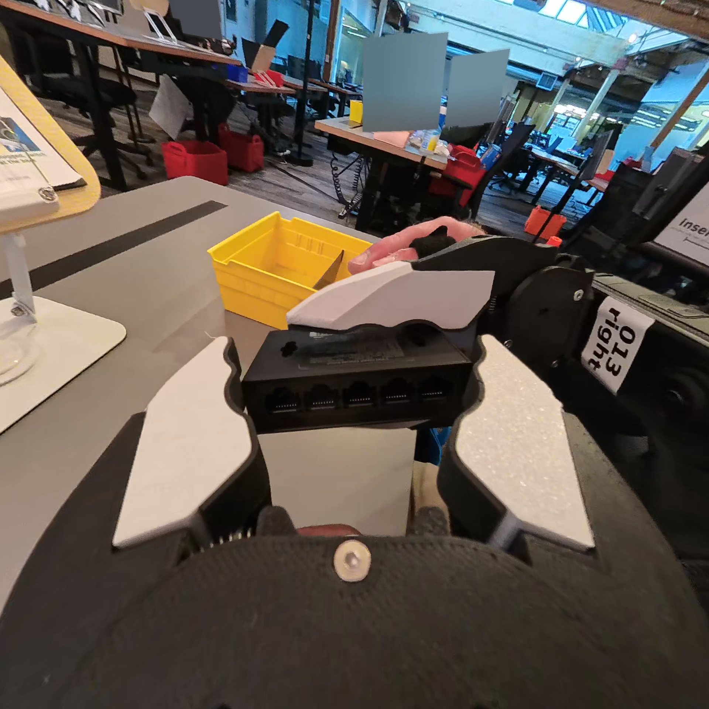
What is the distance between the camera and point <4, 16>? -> 66.5 inches.
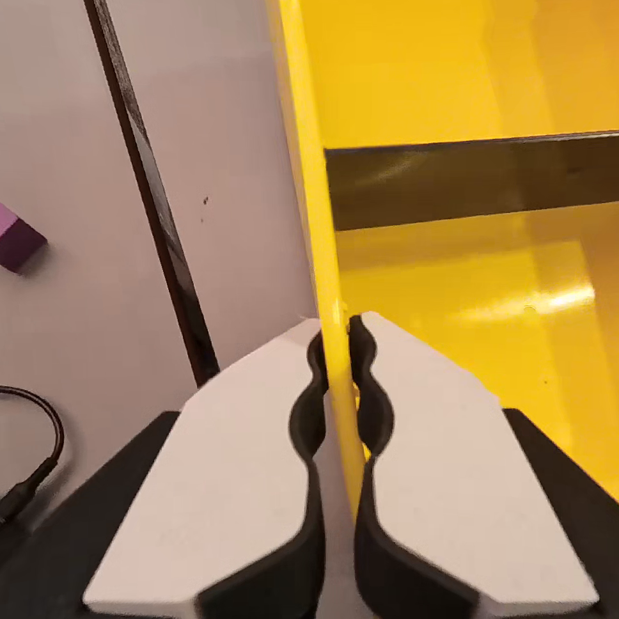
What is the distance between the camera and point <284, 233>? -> 10.6 inches.
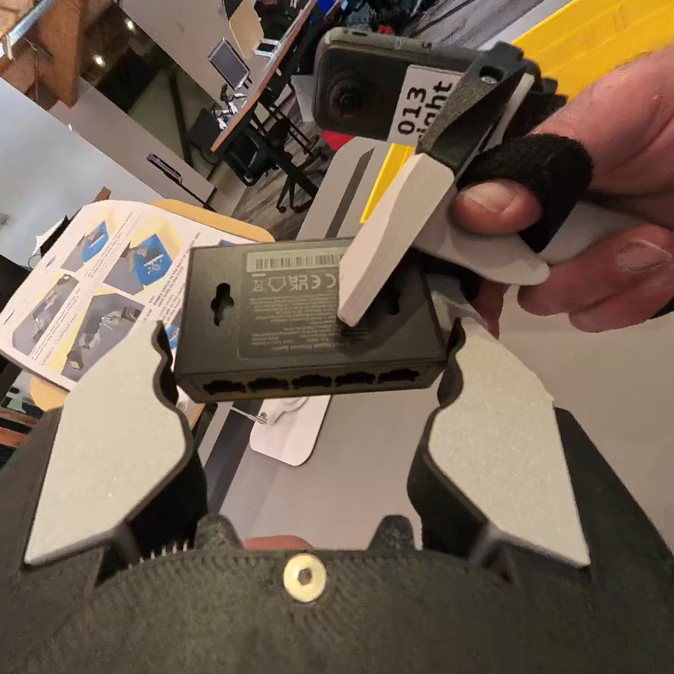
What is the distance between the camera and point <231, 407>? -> 26.6 inches.
